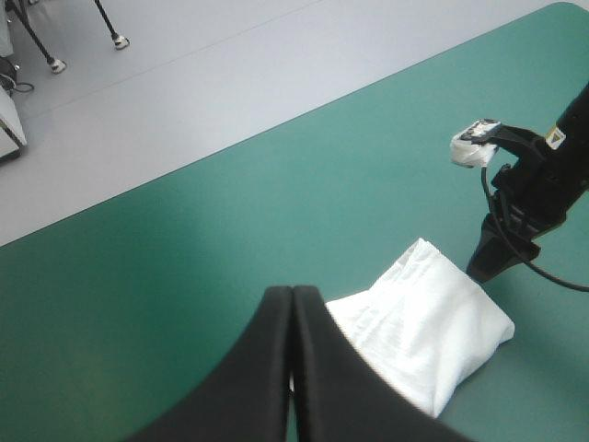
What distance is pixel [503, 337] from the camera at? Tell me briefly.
Its depth is about 19.1 inches.

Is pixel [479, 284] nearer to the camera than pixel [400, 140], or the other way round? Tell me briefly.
Pixel [479, 284] is in front.

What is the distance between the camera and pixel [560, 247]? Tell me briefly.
I'd estimate 21.5 inches.

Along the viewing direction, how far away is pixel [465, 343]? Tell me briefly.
That's 19.0 inches.

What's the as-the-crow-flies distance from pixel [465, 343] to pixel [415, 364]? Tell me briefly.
About 2.3 inches.

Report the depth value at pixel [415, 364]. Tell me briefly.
Its depth is about 18.7 inches.

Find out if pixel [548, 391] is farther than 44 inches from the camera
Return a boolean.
False

